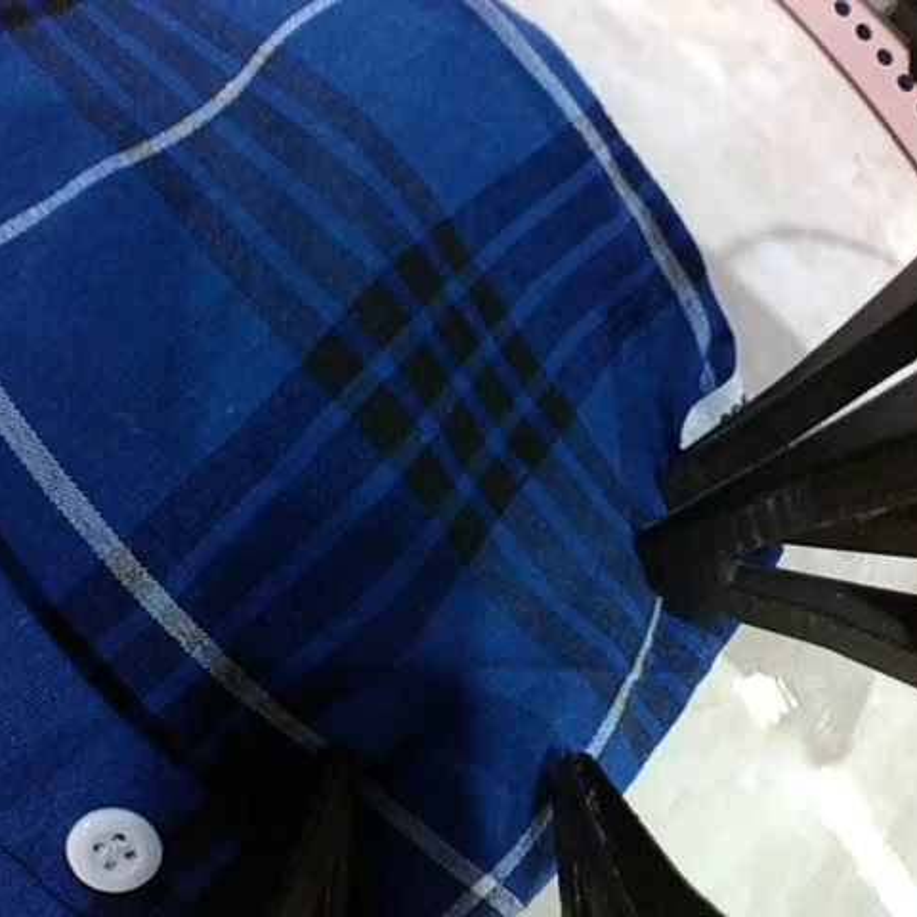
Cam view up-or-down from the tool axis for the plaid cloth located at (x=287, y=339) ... up
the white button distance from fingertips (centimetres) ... 5.2
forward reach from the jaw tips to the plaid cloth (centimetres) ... 2.7
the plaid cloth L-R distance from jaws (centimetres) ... 2.4 to the left
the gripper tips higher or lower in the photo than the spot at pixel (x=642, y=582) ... lower
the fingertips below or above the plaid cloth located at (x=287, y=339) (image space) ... below
